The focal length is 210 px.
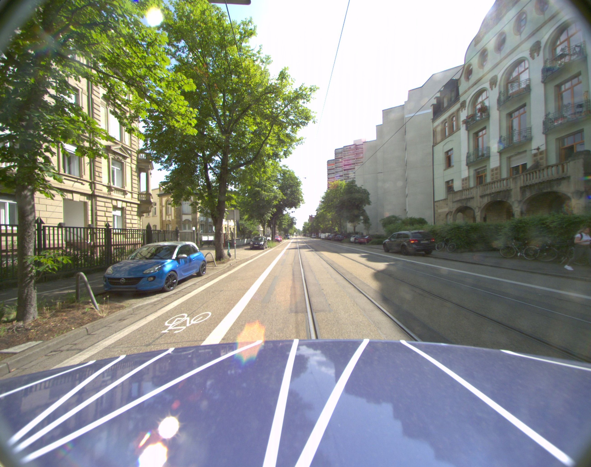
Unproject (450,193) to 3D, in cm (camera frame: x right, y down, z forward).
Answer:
(1519, -412, 2043)

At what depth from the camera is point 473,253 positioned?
14.0 m

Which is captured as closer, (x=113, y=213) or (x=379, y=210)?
(x=113, y=213)

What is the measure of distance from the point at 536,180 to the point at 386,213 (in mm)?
27401

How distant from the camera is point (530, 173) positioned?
13398 millimetres

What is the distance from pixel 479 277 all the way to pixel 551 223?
5.34m

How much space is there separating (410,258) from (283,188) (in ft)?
86.6

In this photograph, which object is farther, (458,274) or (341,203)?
(341,203)

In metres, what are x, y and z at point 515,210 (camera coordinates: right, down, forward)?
(15.24, -1.78, 14.42)

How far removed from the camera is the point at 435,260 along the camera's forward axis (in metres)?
12.7

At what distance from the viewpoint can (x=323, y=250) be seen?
21.5 meters

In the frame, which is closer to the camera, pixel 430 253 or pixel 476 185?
pixel 430 253

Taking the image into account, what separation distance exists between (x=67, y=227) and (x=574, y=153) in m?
33.6

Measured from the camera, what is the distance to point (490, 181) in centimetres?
1798

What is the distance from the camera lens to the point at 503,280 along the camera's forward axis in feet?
23.5

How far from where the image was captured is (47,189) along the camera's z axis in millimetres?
3584

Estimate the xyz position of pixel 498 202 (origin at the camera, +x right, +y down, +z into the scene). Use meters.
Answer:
(16.76, -2.78, 17.24)

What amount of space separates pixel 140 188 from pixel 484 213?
3141cm

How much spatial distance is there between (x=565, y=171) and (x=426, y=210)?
66.0ft

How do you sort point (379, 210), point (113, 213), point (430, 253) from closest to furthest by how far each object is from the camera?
point (430, 253) → point (113, 213) → point (379, 210)

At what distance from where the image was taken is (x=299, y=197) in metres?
37.9

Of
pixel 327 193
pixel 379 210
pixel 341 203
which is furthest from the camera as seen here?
pixel 327 193

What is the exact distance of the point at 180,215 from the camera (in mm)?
29487
